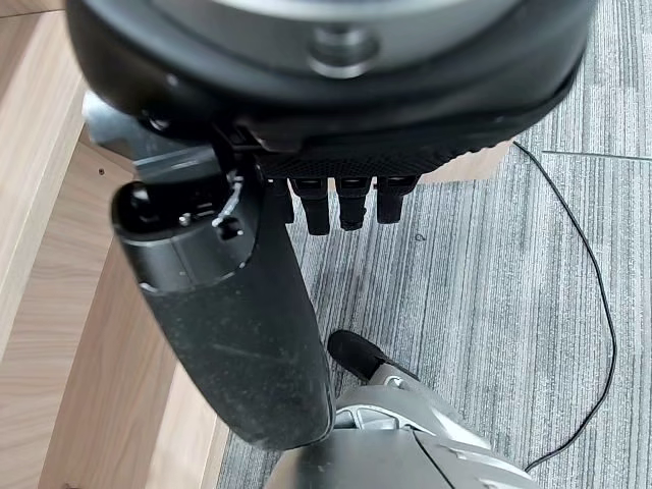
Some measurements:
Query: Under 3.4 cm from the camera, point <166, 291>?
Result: no
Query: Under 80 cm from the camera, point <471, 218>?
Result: yes
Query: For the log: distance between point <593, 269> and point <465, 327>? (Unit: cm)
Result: 24.9
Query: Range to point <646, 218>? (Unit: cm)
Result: 55.1
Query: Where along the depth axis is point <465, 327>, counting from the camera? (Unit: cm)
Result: 55.9
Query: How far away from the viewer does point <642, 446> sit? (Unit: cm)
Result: 47.6
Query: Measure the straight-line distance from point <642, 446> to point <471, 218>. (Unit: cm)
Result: 45.7
